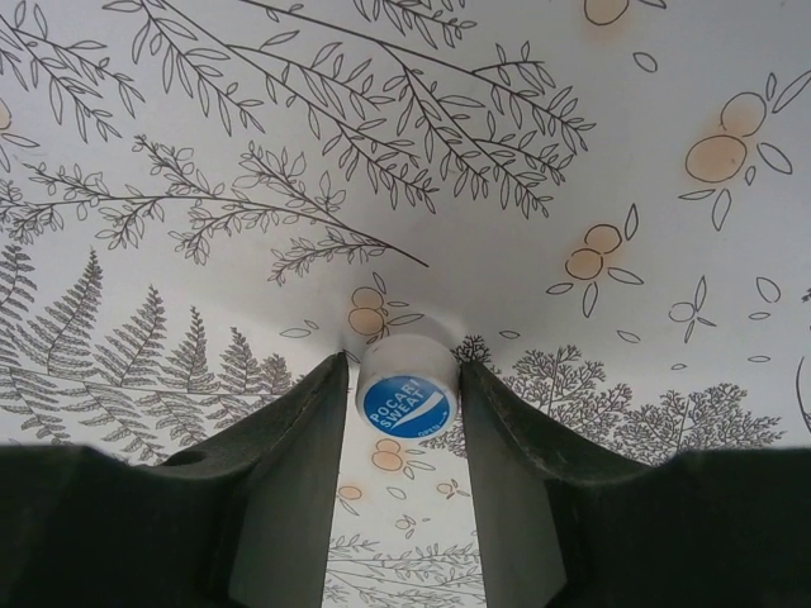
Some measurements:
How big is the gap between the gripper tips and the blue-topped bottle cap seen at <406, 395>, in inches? 0.6 in.
